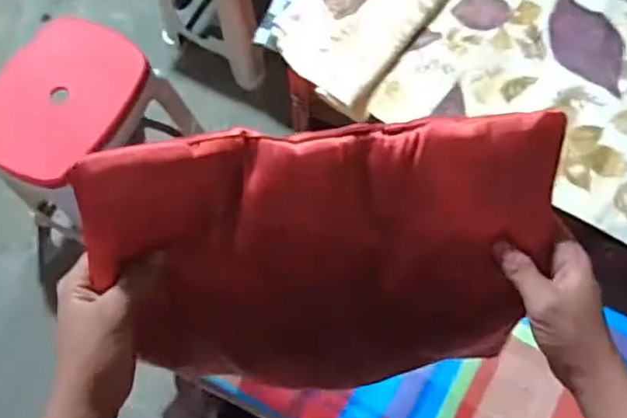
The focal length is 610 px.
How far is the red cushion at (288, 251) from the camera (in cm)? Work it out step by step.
Opposite edges: (88, 266), (557, 241)
True size ≈ 36.8 cm
Apparent size = √((557 - 88)² + (266 - 241)²) = 470 px
Distance = focal length · true size / apparent size = 610 · 36.8 / 470 = 47.8 cm
